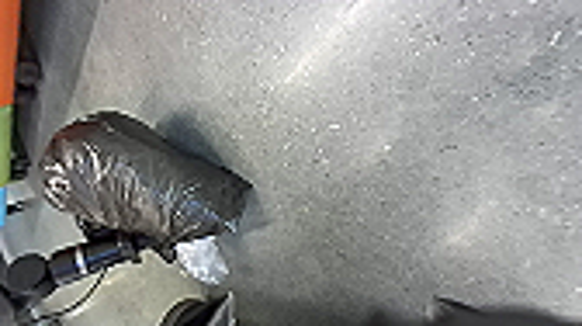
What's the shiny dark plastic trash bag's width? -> 5.8 in.
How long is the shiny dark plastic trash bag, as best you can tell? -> 11.5 in.
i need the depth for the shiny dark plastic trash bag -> 17.9 in.
